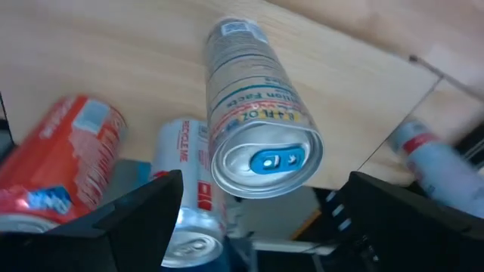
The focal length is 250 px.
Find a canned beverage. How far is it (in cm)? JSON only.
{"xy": [266, 140], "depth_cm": 10.3}
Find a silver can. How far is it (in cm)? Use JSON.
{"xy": [451, 181], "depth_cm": 28.7}
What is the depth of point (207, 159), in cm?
21.1
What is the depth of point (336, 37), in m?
0.218
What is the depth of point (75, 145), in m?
0.171
